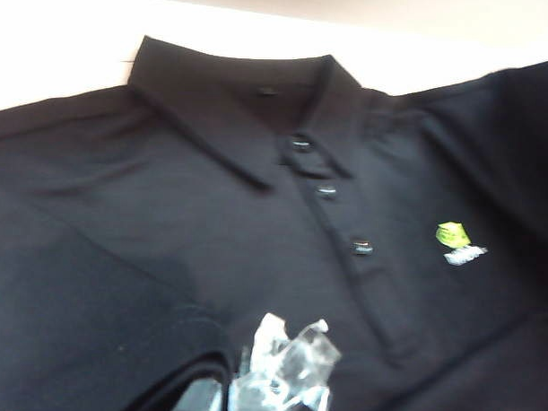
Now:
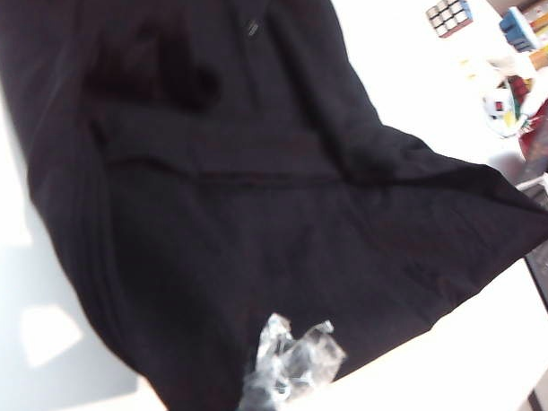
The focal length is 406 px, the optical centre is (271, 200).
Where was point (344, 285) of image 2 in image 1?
out of view
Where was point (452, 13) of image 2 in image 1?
out of view
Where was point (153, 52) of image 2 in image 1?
out of view
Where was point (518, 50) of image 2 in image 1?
out of view
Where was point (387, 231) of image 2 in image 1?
out of view
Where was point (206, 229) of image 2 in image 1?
out of view
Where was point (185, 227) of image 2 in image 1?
out of view
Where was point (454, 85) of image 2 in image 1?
out of view
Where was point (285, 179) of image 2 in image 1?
out of view
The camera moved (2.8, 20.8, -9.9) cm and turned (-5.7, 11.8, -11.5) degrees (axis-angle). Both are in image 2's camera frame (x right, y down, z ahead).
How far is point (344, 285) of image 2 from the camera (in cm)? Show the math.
Same point in image 1: out of view, so can't triangulate
Depth ≈ 30.8 cm
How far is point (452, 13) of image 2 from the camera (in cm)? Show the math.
Same point in image 1: out of view, so can't triangulate
Depth ≈ 75.8 cm
